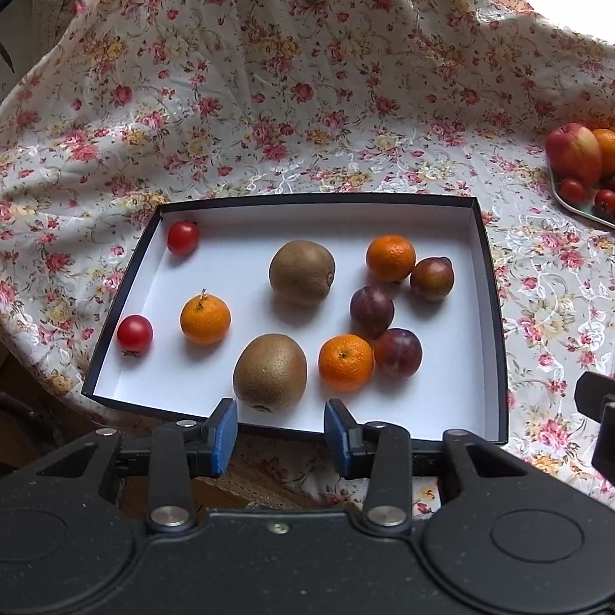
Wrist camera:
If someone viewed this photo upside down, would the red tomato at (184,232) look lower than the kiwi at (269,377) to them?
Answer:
yes
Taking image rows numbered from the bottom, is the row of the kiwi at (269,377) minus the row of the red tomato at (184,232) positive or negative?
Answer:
negative
